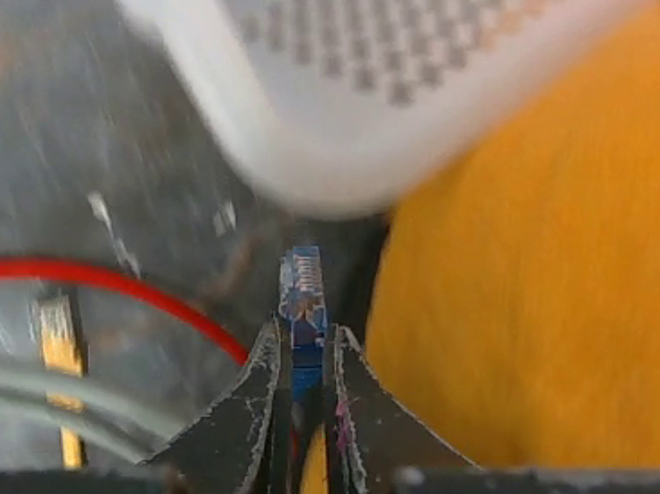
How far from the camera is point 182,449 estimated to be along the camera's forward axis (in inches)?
3.17

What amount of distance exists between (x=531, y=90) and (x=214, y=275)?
5.42 inches

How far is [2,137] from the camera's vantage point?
213 millimetres

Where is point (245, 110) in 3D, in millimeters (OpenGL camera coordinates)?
(-17, 28, -144)

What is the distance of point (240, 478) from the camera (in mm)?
70

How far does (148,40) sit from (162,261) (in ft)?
0.254

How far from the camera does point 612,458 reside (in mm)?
135

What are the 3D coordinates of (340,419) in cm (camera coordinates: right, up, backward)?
(0.1, -2.2, -9.2)

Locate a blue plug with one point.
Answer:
[306, 288]

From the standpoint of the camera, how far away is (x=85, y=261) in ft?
0.781

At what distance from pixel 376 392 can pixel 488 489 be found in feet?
0.223

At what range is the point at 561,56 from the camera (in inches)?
7.32

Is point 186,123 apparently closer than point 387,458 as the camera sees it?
No

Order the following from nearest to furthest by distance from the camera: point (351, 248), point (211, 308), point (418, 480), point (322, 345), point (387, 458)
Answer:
point (418, 480) → point (387, 458) → point (322, 345) → point (211, 308) → point (351, 248)

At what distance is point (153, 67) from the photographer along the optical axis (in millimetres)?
234

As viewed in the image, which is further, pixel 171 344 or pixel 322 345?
pixel 171 344

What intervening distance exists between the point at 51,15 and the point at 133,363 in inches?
4.87

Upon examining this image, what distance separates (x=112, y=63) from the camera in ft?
0.743
